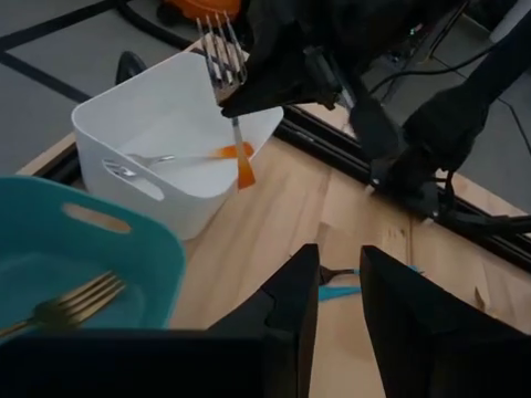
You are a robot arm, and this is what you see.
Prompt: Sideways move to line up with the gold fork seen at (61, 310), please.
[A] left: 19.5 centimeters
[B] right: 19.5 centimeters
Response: [A]

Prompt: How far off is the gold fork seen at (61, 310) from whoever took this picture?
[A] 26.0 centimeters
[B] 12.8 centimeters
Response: [A]

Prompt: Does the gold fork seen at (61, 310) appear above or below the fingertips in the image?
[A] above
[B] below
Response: [B]

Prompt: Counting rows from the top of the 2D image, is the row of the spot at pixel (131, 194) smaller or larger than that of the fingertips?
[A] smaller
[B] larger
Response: [A]

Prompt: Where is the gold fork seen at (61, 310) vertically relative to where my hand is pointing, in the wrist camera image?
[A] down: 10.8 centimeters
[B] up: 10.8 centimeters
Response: [A]

